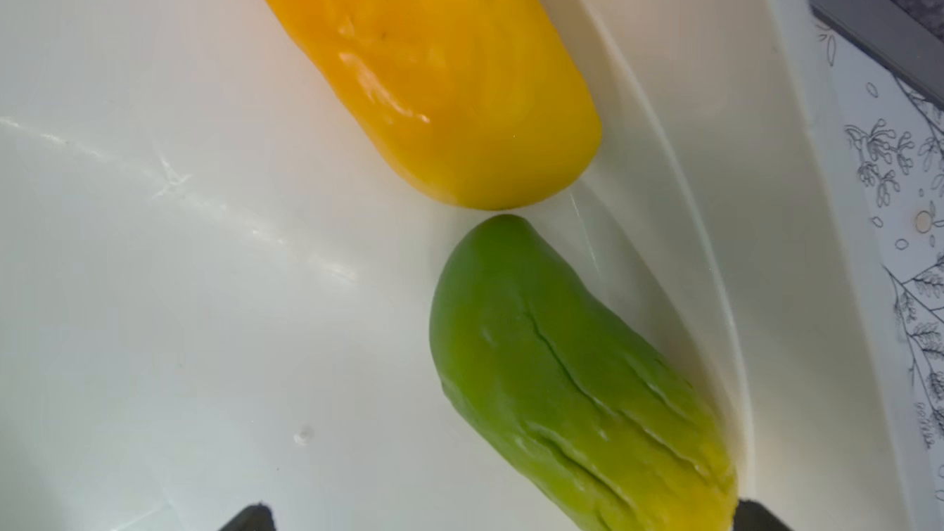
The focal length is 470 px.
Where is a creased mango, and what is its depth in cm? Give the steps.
Position in the image: (575, 413)
Endpoints: (518, 471), (646, 341)
Size in pixels = √((646 - 518)² + (471 - 341)²) = 182 px
True size ≈ 4.7 cm
Depth = focal length · true size / size in pixels = 470 · 4.7 / 182 = 12.1 cm
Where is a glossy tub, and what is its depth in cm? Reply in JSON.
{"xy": [34, 202], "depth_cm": 13.0}
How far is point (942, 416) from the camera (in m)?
0.22
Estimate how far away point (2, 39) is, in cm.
12.4
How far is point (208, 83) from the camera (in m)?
0.13
